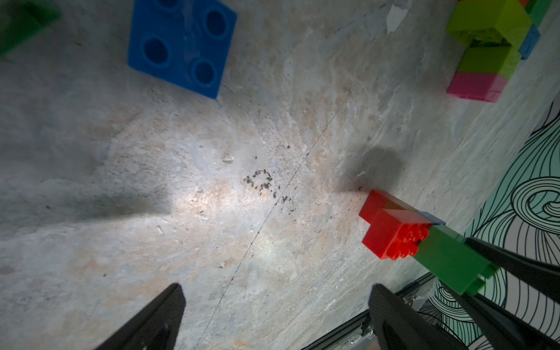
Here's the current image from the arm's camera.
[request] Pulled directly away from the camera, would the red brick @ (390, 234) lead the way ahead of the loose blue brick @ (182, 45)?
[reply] yes
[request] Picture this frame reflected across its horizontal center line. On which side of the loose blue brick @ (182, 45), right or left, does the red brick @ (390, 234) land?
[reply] right
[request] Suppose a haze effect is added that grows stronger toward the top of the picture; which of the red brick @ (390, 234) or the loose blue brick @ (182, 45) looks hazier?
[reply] the loose blue brick
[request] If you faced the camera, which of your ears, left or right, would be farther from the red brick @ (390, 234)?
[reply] right
